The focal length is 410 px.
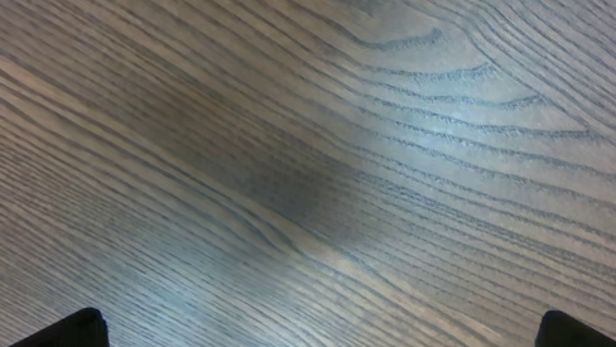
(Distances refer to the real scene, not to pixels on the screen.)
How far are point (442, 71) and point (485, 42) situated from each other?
0.082ft

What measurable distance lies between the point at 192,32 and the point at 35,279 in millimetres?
165

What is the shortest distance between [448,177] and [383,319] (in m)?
0.09

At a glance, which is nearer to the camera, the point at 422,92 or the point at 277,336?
the point at 422,92

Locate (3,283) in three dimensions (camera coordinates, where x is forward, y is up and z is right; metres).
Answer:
(0.233, -0.063, -0.174)

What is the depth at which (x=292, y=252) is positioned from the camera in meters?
0.23

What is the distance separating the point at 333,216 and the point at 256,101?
7.3 cm

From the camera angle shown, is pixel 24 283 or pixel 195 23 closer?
pixel 195 23

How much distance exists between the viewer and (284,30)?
204mm

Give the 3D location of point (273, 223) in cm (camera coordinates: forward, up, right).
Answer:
(22.3, -2.8, -1.9)

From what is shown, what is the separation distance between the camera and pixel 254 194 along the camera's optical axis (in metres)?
0.22

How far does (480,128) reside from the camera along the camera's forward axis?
0.693 feet

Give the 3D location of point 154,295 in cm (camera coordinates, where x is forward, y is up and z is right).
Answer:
(23.2, -7.0, -8.7)

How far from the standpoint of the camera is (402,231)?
22.3 cm

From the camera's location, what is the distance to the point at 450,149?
213 millimetres

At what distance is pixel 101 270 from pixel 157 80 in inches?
4.38

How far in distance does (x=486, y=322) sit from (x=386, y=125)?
13.0 centimetres

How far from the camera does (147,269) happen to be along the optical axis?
0.23 meters

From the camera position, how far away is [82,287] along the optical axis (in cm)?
23.2

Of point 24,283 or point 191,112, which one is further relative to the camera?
point 24,283

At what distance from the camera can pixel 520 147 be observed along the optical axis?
0.21 m
